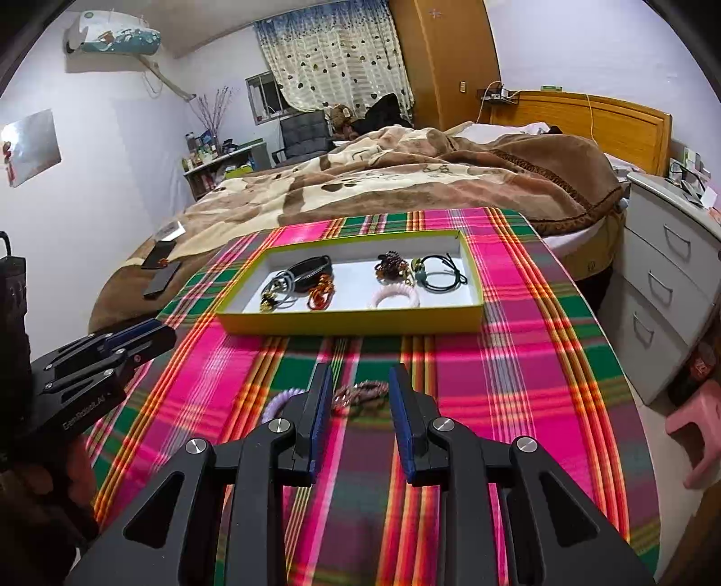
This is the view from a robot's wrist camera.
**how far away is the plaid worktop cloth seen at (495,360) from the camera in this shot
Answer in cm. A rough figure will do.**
roughly 21 cm

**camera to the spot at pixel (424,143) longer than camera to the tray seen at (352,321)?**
yes

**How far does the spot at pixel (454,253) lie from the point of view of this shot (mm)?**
roughly 342 mm

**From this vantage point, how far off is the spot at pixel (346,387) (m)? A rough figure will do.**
roughly 0.22 m

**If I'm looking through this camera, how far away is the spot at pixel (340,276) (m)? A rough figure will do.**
roughly 0.35 m

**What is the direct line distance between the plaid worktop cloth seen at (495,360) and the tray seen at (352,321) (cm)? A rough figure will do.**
roughly 13 cm

